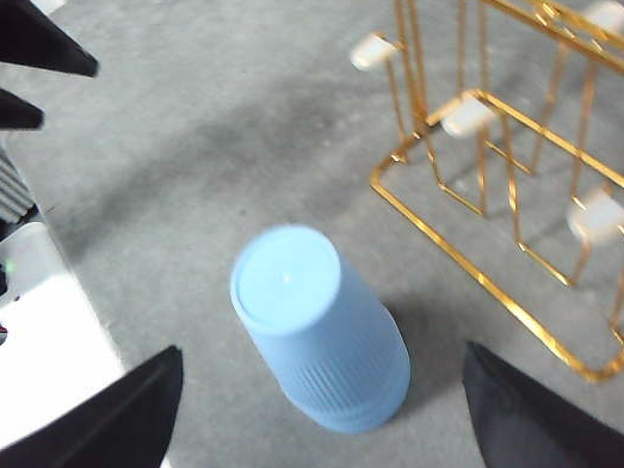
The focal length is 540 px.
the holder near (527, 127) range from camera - 44 centimetres
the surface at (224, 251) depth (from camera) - 46 centimetres
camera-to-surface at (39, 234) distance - 53 centimetres
